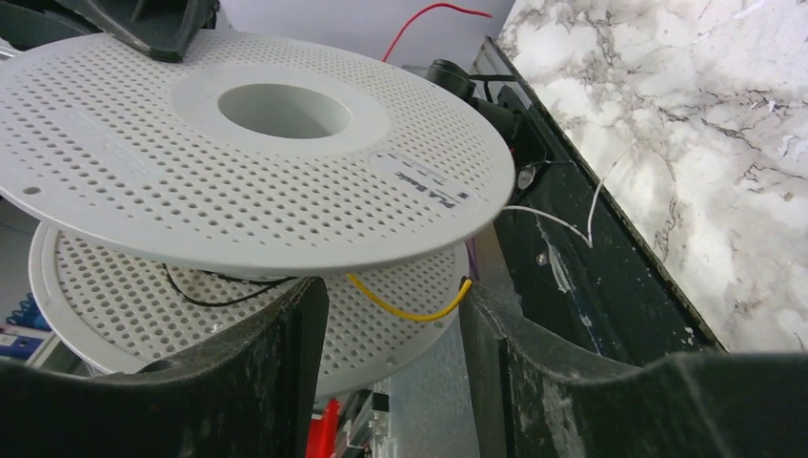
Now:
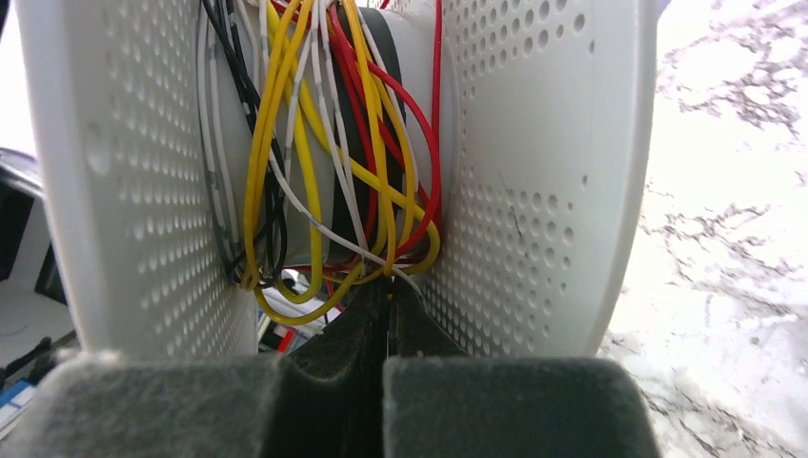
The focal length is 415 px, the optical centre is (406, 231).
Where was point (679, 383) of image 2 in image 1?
[704, 82]
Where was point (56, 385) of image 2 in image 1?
on the gripper
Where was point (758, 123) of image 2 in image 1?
out of view
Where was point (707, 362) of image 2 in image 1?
[739, 47]
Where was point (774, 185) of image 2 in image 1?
out of view
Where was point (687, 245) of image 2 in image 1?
out of view
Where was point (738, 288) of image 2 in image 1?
out of view
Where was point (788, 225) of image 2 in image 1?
out of view
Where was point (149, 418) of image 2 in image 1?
on the gripper
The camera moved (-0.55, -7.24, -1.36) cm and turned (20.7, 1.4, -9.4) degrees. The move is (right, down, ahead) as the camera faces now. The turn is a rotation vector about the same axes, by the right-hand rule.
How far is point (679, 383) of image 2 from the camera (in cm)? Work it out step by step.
Same point in image 1: (704, 82)
Lens distortion: small
Without the rotation = (704, 82) rotated by (-20.7, -1.4, 9.4) degrees = (685, 285)
Disparity in y = 285 - 383 = -98 px
Pixels from centre = 285 - 231 = 54 px
Depth = (focal length * move down - pixels from centre * move ahead) / disparity = (415 * (-7.24) - 54 * (-1.36)) / (-98) = (-3004.6 - (-73.44)) / (-98) = -2931.16 / (-98) = 29.9 cm
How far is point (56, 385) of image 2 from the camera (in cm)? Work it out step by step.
Same point in image 1: it moves with the camera, so can't triangulate
Depth ~ 3.3 cm
